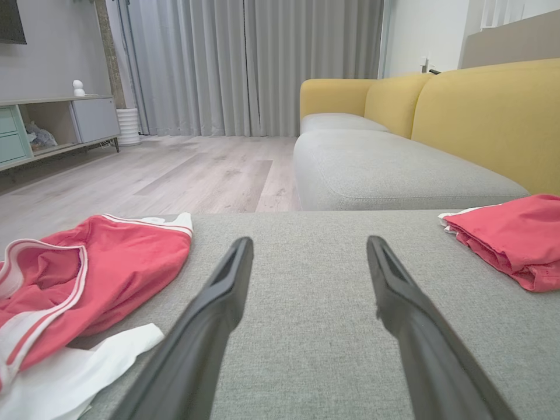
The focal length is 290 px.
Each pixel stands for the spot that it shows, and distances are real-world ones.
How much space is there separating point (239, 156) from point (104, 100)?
47.85 inches

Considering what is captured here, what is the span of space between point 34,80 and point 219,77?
1.794 meters

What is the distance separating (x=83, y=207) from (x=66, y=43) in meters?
2.010

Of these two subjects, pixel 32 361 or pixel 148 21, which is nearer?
pixel 32 361

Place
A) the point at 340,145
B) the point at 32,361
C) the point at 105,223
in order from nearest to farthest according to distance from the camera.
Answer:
the point at 32,361 < the point at 105,223 < the point at 340,145

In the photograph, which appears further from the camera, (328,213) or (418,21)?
(418,21)

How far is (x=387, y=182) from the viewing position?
696 millimetres

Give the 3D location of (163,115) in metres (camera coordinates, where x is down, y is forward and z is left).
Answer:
(-1.167, 3.715, 1.434)

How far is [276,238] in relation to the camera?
378mm

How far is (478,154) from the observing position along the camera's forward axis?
0.978 m

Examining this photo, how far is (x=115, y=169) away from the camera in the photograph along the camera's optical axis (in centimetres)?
223.6

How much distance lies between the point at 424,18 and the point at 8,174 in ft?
10.712

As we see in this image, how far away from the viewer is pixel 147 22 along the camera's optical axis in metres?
3.380

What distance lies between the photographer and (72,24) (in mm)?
2686

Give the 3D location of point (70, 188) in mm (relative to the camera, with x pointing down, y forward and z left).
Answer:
(-127, 1821, 1261)

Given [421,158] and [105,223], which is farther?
[421,158]

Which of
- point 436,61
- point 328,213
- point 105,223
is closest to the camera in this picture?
point 105,223

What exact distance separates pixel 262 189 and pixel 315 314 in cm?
154.0

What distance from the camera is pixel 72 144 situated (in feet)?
7.535

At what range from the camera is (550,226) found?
0.924 feet

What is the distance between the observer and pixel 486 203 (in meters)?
0.658

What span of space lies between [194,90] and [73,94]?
1.279 metres

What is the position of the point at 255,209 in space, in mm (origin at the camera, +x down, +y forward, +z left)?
(-3, 1479, 124)
